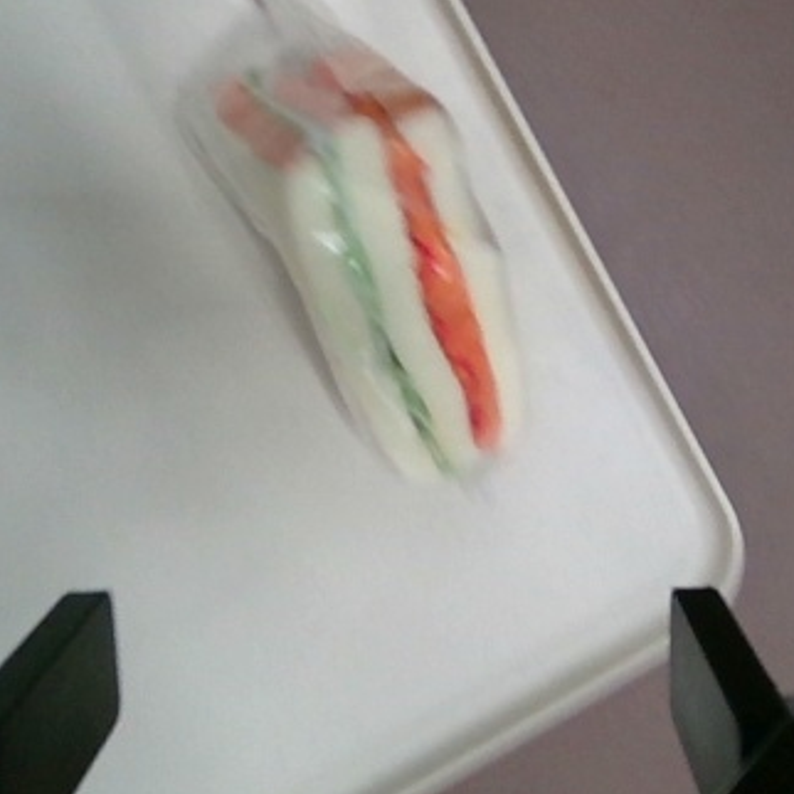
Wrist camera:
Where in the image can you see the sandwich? (373, 299)
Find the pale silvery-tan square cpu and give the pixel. I can't find the pale silvery-tan square cpu in this picture.
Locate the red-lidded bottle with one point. I can't find the red-lidded bottle in this picture.
